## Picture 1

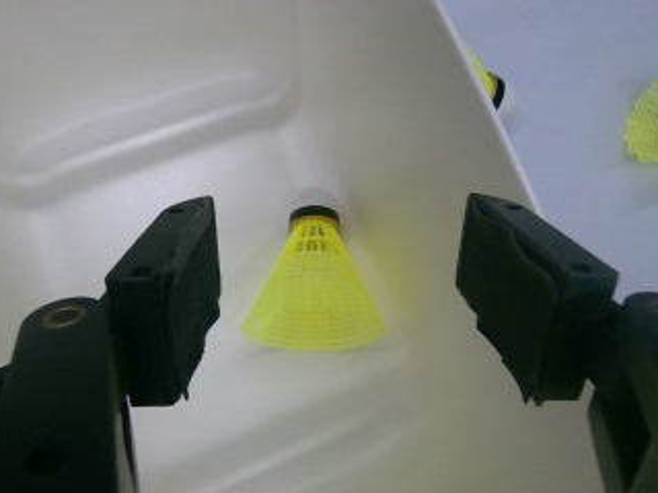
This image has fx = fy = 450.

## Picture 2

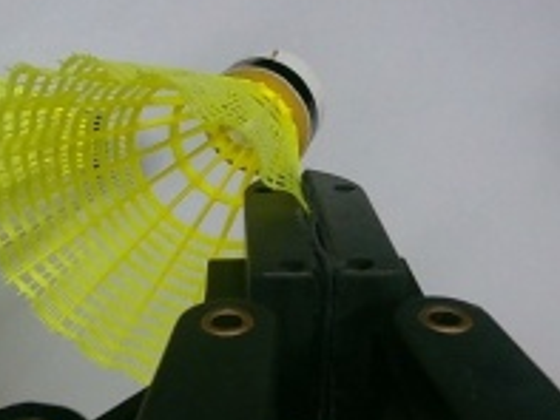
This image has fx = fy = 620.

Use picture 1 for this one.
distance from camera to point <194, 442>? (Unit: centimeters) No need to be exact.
22 centimeters
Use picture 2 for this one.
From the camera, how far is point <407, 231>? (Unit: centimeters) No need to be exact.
30 centimeters
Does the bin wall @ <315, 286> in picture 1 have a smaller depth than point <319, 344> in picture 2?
no
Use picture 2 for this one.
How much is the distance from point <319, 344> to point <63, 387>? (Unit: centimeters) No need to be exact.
19 centimeters
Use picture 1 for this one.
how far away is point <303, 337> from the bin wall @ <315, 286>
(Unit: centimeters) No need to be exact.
3 centimeters
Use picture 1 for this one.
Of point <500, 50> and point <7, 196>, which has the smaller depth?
point <7, 196>
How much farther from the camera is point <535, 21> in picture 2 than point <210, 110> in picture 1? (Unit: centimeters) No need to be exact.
12 centimeters
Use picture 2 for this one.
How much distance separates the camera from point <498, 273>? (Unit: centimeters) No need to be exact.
30 centimeters
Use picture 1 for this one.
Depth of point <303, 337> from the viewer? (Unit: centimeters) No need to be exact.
23 centimeters
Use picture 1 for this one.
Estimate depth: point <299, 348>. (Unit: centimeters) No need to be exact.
23 centimeters
